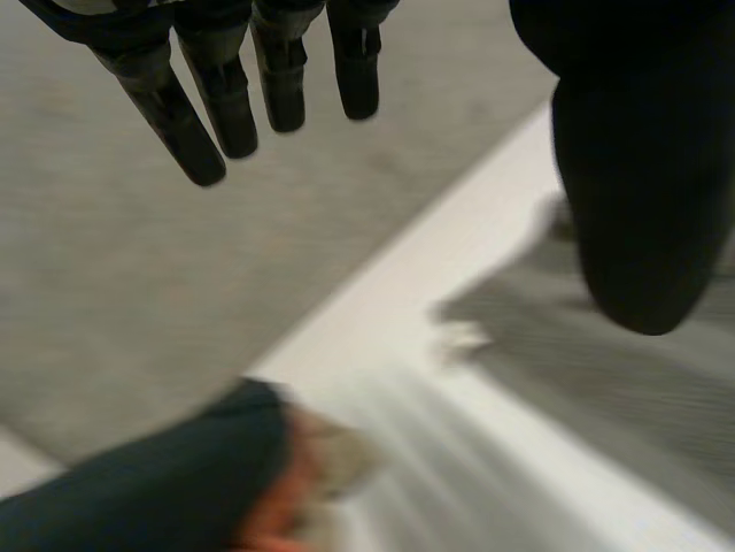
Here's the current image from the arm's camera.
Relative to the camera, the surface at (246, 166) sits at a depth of 23.6 inches.
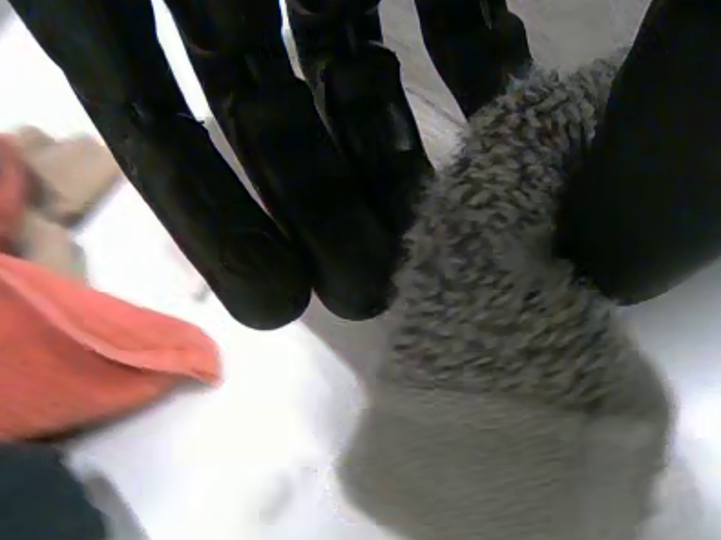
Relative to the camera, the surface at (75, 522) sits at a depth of 10.2 inches.
